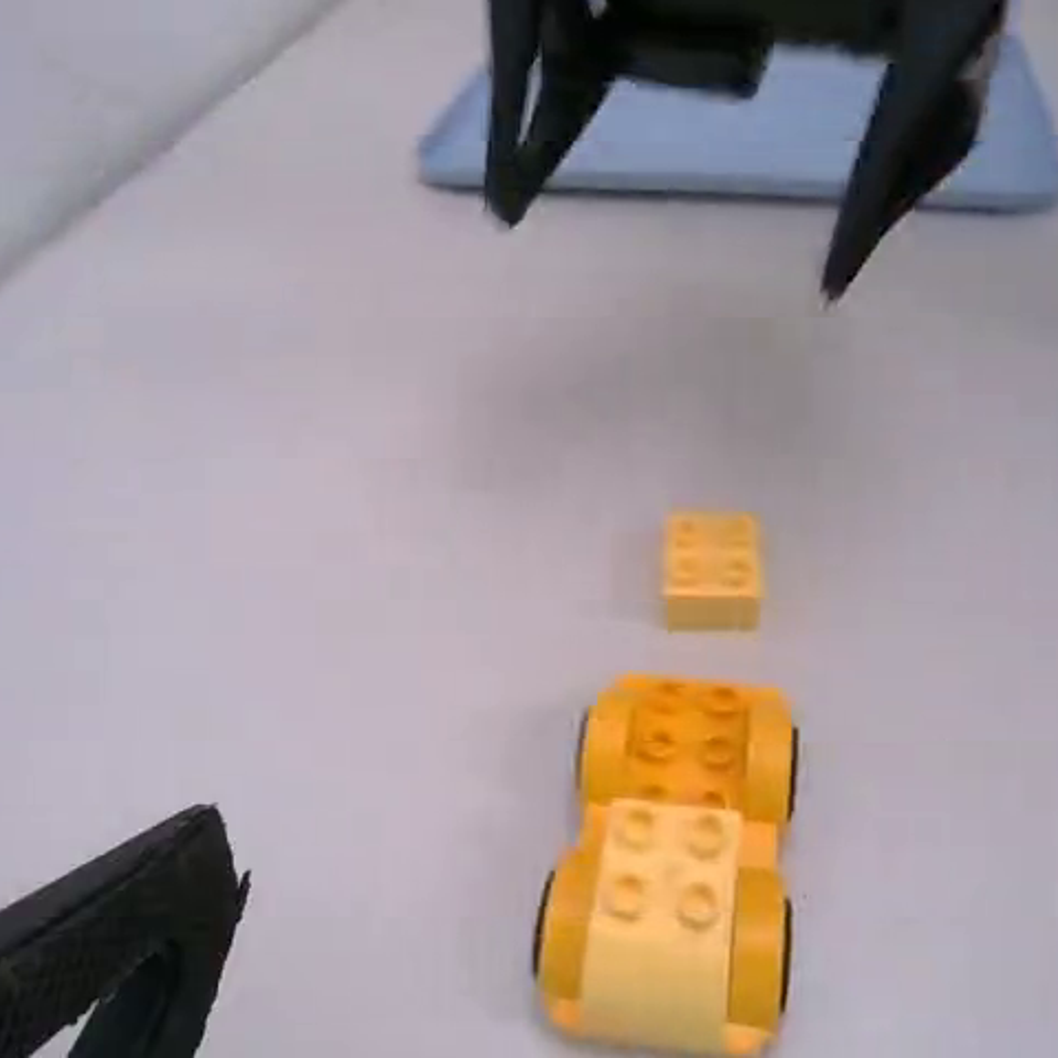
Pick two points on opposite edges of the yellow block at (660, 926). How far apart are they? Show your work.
Physical size ≈ 3.2 cm
Opposite edges: (590, 918), (730, 934)
Size in pixels = √((730 − 590)² + (934 − 918)²) = 141 px
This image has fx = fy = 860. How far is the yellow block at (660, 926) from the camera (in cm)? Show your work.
Distance from the camera = focal length × physical size ÷ size in pixels = 860 × 3.2 ÷ 141 = 19.5 cm
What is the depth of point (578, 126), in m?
0.267
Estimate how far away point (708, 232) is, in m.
0.468
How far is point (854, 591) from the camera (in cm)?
30.2
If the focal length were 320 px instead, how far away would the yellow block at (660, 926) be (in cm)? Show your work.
Distance from the camera = focal length × physical size ÷ size in pixels = 320 × 3.2 ÷ 141 = 7.3 cm
